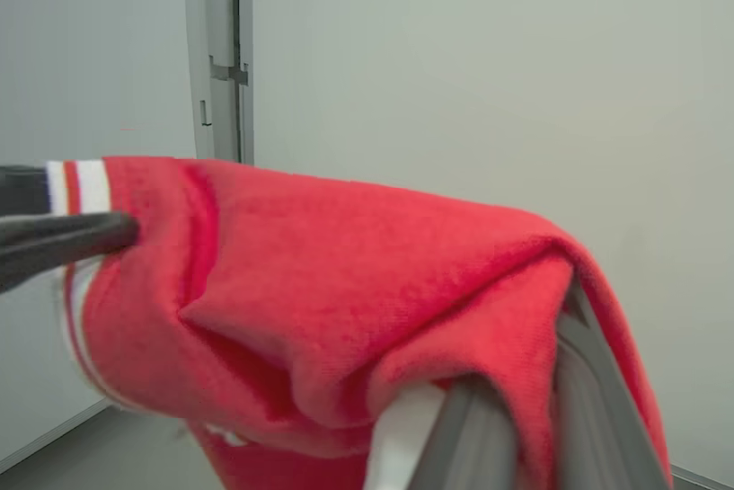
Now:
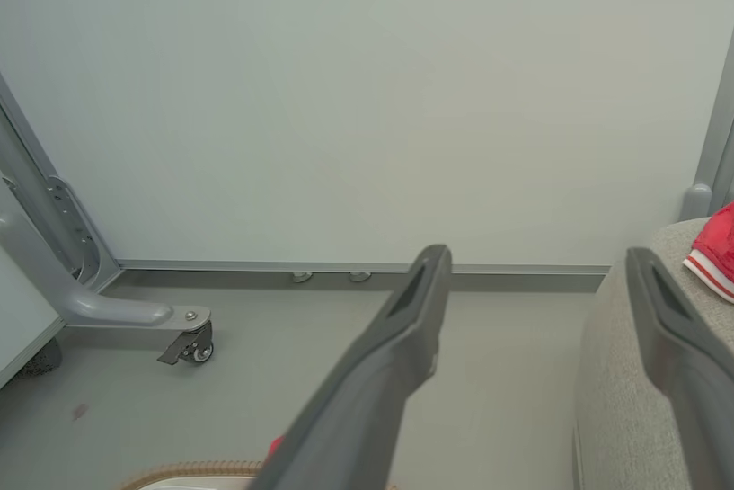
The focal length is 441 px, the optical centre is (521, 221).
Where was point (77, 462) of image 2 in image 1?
[166, 480]
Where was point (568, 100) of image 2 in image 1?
[715, 308]
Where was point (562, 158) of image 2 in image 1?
[691, 357]
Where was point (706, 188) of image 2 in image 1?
out of view
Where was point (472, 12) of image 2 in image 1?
[651, 209]
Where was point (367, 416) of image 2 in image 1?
on the gripper
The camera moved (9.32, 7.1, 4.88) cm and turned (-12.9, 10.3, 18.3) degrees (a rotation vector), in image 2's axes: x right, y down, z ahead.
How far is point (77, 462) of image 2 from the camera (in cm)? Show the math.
Match in image 1: (166, 480)
Lens distortion: too large to triangulate
Depth by eye ~ 52.7 cm
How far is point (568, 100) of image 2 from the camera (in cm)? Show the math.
Match in image 1: (715, 308)
Lens distortion: small
With the camera's turn undone = (715, 308) rotated by (12.9, -10.3, -18.3) degrees = (628, 158)
Disparity in x = 628 - 568 = 60 px
Pixels from centre = 628 - 521 = 107 px
Depth = (focal length * move right - pixels from centre * move ahead) / disparity = (441 * 9.32 - 107 * 4.88) / 60 = (4110.12 - 522.16) / 60 = 3587.96 / 60 = 59.8 cm
